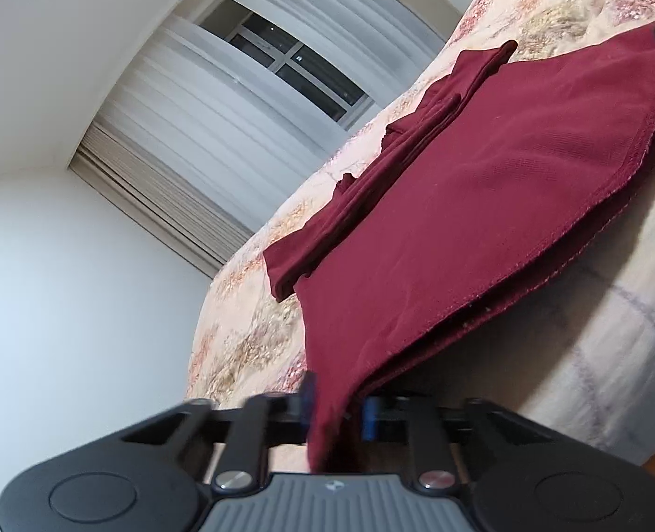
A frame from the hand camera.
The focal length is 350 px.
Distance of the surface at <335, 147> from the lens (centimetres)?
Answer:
About 266.9 centimetres.
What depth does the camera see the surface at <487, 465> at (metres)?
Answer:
Somewhere near 0.061 metres.
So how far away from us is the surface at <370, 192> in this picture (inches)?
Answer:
The surface at <370, 192> sits about 16.3 inches away.
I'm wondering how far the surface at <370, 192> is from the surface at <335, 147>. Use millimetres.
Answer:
Just about 2413 millimetres.
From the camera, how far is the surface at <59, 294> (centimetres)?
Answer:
Somewhere near 144.8 centimetres.
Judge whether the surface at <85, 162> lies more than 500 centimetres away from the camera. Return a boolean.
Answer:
False
